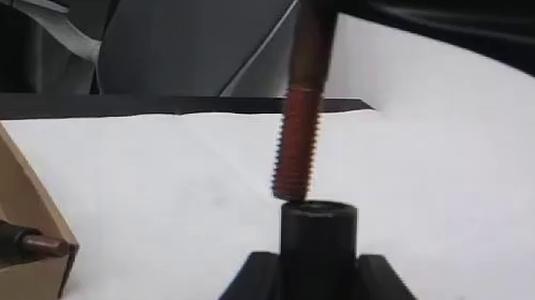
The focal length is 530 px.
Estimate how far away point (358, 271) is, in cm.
10.7
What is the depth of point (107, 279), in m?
0.33
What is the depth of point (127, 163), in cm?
46.0
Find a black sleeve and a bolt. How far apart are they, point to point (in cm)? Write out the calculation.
Black sleeve: pixel (318, 240), depth ≈ 10.7 cm
Bolt: pixel (299, 132), depth ≈ 11.6 cm
Gap in the image plane ≈ 2.3 cm
Depth gap = 11.6 − 10.7 = 0.9 cm
Straight-line distance = √(gap in the image plane² + depth gap²) = √(2.3² + 0.9²) = 2.5 cm
